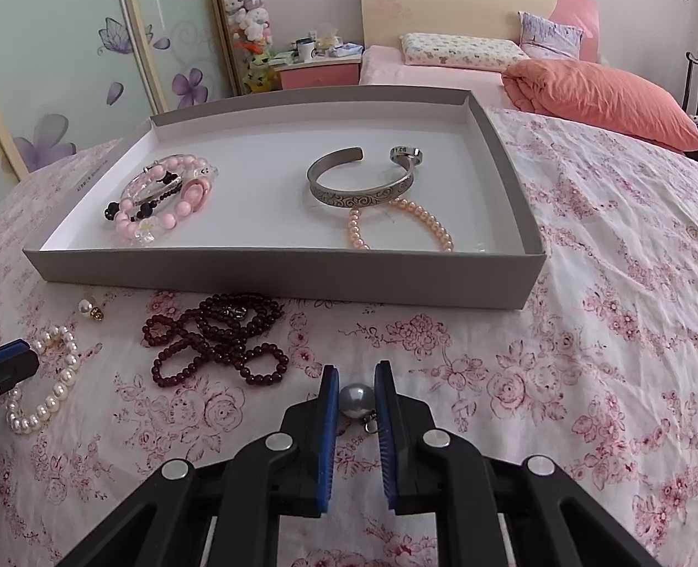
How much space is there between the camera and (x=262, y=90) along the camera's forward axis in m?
1.806

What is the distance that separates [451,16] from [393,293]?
211.4 cm

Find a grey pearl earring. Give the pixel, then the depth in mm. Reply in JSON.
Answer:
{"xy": [356, 401], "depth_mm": 118}

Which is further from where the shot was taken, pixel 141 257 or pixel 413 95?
pixel 413 95

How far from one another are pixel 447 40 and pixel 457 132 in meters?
1.697

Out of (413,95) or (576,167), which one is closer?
(576,167)

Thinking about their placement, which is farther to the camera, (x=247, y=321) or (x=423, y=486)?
(x=247, y=321)

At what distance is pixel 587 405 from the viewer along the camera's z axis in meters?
0.108

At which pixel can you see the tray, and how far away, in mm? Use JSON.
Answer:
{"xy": [292, 274], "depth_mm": 141}

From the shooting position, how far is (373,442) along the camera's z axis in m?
0.114

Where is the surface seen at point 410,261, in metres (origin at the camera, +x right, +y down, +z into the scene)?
(0.023, -0.008, 0.125)

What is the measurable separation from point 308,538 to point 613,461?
0.393 feet

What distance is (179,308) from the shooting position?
16.1 centimetres

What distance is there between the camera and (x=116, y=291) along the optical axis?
6.85 inches

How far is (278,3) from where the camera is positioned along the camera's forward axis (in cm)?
153.6

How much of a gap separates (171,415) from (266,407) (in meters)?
0.044

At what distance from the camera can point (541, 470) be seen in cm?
6.2

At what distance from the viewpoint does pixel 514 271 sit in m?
0.123

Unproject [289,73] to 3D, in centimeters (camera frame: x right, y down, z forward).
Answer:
(-33.5, -116.1, 160.9)
